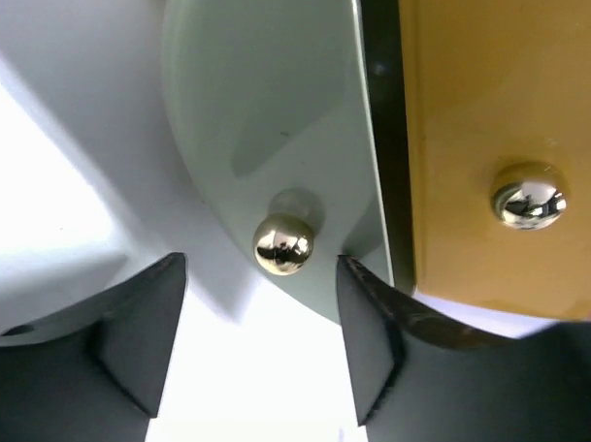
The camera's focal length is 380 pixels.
Relative to the jaws, the side-to-side position of the brass knob at [283, 239] is 9 mm right.
